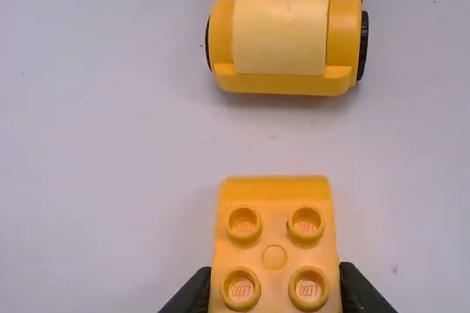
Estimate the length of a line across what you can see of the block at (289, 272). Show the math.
Physical size ≈ 3.2 cm
Endpoints: (212, 272), (338, 272)
Size in the image = 338 - 212 = 126 px
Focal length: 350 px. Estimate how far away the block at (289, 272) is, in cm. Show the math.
Depth = focal length × physical size / size in the image = 350 × 3.2 / 126 = 8.9 cm
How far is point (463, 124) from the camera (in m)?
0.131
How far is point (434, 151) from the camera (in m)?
0.125
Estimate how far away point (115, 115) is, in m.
0.147
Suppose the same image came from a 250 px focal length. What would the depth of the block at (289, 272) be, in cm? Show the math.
Depth = focal length × physical size / size in the image = 250 × 3.2 / 126 = 6.3 cm
